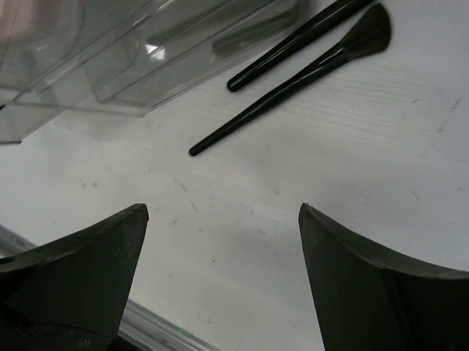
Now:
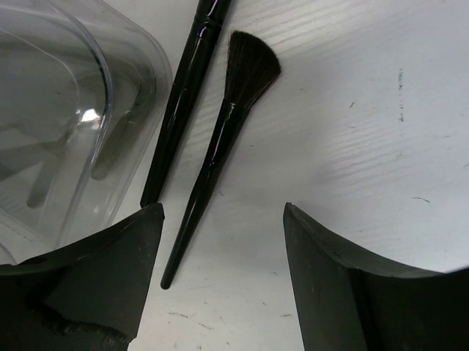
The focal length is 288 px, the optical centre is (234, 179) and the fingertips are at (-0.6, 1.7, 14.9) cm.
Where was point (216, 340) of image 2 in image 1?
[193, 222]
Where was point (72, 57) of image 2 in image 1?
out of view
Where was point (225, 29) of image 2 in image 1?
out of view
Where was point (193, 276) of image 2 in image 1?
[216, 160]
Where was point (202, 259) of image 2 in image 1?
[232, 152]
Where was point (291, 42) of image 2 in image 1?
[408, 33]
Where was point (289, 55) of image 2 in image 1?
[400, 41]
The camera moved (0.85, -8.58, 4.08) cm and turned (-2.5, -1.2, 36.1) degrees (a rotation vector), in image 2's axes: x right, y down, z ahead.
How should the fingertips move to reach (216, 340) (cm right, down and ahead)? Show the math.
In image 1: (193, 222)
Lens distortion: small
Without the rotation = (193, 222) rotated by (2.5, 1.2, -36.1) degrees = (228, 224)
Shift in y = 224 - 340 = -116 px
Pixels from centre = 224 - 179 = 45 px
Depth = (focal length * move down - pixels from centre * move ahead) / shift = (288 * (-8.58) - 45 * 4.08) / (-116) = (-2471.04 - 183.6) / (-116) = -2654.64 / (-116) = 22.9 cm
Right of the camera ~ -1.5 cm
Down from the camera ~ 13.0 cm
From the fingertips = (right, down, depth) - fingertips = (-1.5, 13.0, 22.9) - (-0.6, 1.7, 14.9) = (-0.9, 11.3, 8.0) cm
Between the fingers? no
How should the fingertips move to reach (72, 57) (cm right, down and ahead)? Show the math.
In image 1: out of view, so can't triangulate
Estimated depth ~ 16.1 cm
Right of the camera ~ -9.2 cm
Down from the camera ~ -7.0 cm
From the fingertips = (right, down, depth) - fingertips = (-9.2, -7.0, 16.1) - (-0.6, 1.7, 14.9) = (-8.6, -8.7, 1.2) cm
Between the fingers? no
